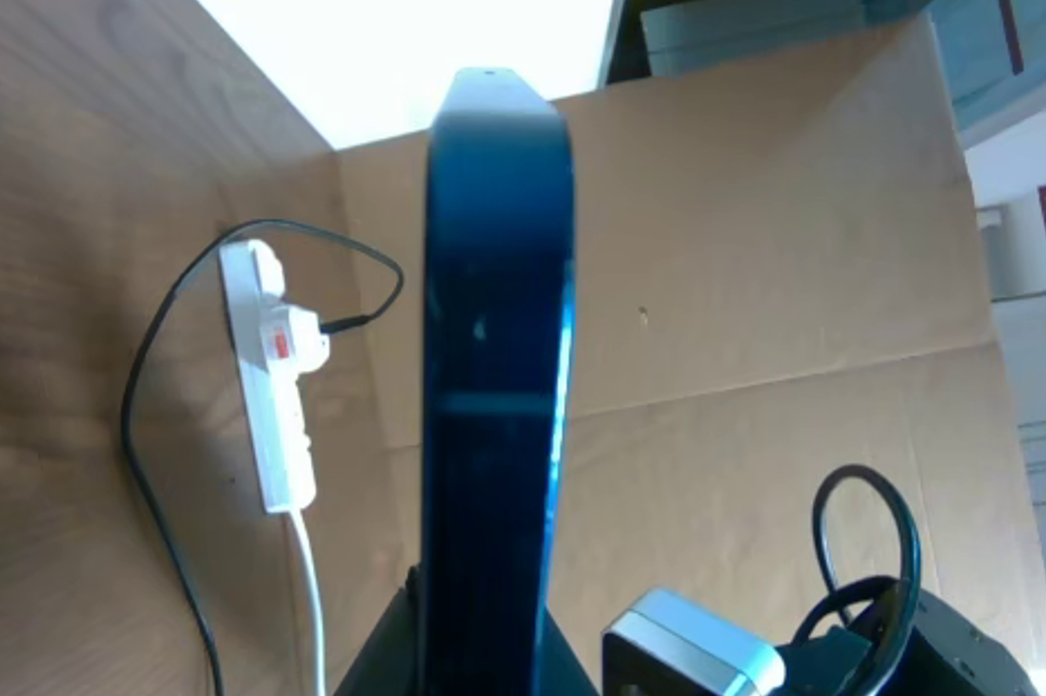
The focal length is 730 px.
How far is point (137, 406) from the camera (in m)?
0.400
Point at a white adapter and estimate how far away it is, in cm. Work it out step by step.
Location: (281, 345)
Edge pixels: (263, 242), (309, 502)
Size in pixels = sqrt((309 - 263)**2 + (502 - 242)**2) = 264 px
Actual size ~ 20.4 cm
Depth = focal length * actual size / size in pixels = 730 * 20.4 / 264 = 56.4 cm
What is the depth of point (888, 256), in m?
0.859
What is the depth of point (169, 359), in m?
0.444
